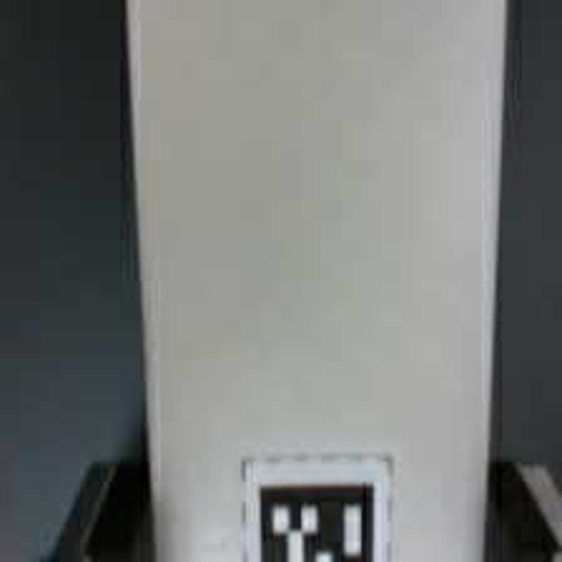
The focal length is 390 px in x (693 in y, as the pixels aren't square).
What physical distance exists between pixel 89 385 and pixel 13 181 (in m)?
0.047

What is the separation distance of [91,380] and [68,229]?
0.102 feet

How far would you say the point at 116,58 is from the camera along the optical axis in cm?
13.2

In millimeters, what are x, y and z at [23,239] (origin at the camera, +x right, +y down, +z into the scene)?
(-92, -7, 139)

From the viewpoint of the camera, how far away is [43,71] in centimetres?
13.3

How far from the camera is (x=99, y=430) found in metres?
0.144

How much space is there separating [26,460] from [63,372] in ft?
0.081

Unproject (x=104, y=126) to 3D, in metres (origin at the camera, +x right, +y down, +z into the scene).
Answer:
(-0.061, -0.028, 0.134)

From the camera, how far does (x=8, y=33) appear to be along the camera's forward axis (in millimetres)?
132

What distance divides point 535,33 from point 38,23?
0.545ft

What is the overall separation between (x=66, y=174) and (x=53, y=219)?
10mm

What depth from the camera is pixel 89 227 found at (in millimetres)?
138

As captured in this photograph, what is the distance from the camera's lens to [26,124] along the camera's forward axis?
13.5 centimetres

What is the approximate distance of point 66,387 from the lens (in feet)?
0.470

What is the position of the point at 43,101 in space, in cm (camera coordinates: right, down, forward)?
(-8.1, -3.3, 13.4)

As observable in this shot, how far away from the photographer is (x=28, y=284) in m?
0.141

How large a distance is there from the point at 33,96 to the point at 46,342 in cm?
4.8

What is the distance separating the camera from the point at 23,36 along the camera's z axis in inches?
5.19
